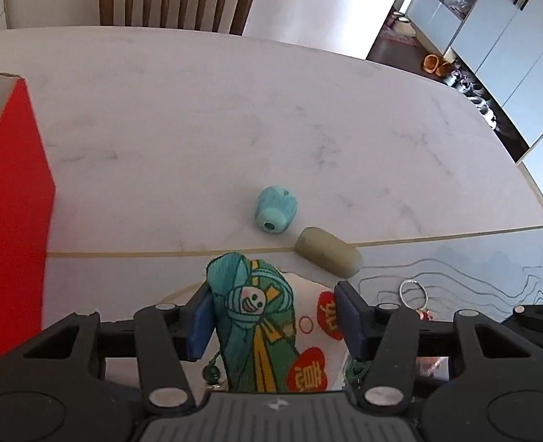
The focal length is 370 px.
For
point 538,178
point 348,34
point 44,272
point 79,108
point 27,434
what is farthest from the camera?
point 538,178

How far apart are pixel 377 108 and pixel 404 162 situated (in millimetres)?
88

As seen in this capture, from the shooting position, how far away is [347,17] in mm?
1141

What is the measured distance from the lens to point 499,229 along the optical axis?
37.1 cm

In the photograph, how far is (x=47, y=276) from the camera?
0.218 m

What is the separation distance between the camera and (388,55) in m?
2.244

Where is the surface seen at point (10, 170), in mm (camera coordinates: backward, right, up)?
(-158, -139, 25)

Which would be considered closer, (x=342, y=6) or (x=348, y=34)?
(x=342, y=6)

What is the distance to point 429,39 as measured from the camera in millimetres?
2404

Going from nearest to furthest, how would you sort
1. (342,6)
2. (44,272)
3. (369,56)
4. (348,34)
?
(44,272)
(342,6)
(348,34)
(369,56)

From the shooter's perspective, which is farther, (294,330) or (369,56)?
(369,56)

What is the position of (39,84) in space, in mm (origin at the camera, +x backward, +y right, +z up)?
(-305, -241, 137)

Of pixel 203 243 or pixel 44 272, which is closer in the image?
pixel 44 272

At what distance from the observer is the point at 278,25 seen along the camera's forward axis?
1123mm

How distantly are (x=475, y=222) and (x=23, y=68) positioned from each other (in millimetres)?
531

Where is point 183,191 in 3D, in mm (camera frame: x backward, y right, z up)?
(-287, -70, 23)

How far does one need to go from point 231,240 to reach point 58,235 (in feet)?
0.432

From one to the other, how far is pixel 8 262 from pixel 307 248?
0.664 feet

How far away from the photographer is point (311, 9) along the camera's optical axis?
1.089 m

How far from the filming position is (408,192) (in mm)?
356

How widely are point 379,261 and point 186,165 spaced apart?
0.182m

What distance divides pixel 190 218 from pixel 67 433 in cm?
23.3

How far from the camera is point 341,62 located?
46.0 centimetres
